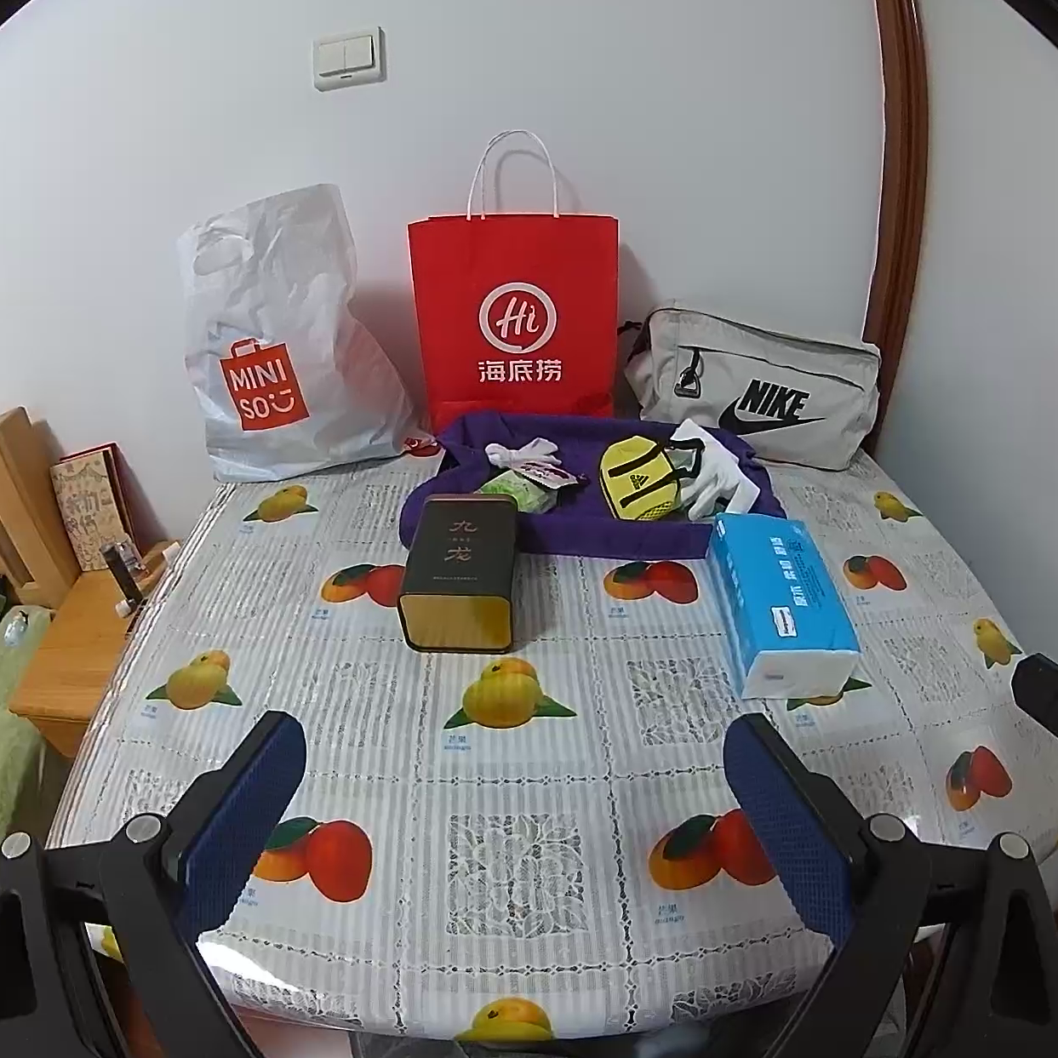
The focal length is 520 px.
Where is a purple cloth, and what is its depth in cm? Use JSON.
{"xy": [635, 537], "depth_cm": 45.6}
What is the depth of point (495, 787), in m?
0.307
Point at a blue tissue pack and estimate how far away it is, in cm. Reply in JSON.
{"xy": [780, 601], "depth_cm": 34.4}
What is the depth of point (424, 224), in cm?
46.6
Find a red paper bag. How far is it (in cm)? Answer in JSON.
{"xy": [516, 320], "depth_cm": 53.8}
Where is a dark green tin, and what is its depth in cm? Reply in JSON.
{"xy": [460, 571], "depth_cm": 36.6}
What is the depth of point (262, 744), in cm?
9.1
